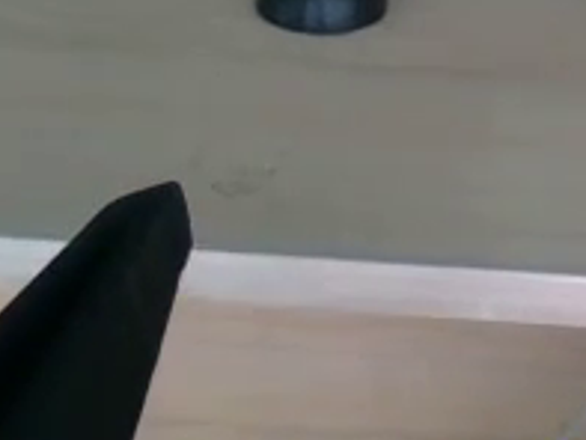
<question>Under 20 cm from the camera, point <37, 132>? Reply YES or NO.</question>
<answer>NO</answer>
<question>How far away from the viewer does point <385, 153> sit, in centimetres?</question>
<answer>Estimated at 30.9 cm.</answer>
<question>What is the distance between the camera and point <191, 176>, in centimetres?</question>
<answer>Looks like 30.2 cm.</answer>
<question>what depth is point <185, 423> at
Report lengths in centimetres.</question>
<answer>Roughly 98.2 cm.</answer>
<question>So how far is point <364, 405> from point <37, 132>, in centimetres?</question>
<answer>Best guess: 65.8 cm.</answer>
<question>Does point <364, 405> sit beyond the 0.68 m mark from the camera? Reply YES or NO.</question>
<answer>YES</answer>
